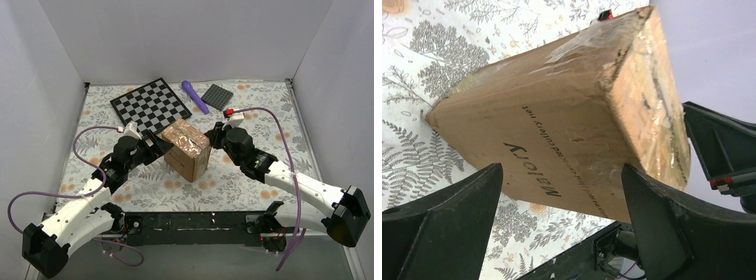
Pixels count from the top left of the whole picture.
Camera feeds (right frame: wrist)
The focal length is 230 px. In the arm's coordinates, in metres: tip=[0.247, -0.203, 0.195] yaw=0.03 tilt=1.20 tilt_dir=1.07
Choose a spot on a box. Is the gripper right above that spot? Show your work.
Box: at (558, 117)
Spot straight below the gripper: (441, 162)
Error right in the picture ~ -0.019 m (measured in the arm's xy plane; from this camera angle, the point appears right of the landing spot)
Error up in the picture ~ 0.032 m
Picture right, in the arm's axes = (cos(yaw), sin(yaw)) = (cos(0.03), sin(0.03)) = (1.000, 0.030)
Picture up, in the arm's axes = (-sin(yaw), cos(yaw)) = (-0.030, 1.000)
Move = error right * picture right + error up * picture up = -0.019 * (1.000, 0.030) + 0.032 * (-0.030, 1.000) = (-0.020, 0.031) m
Goal = tip + move = (0.247, -0.203) + (-0.020, 0.031) = (0.227, -0.172) m
Distance to move = sqrt((-0.020)**2 + 0.031**2) = 0.037 m
Lined up (within 0.02 m)? 0.037 >= 0.02, so no
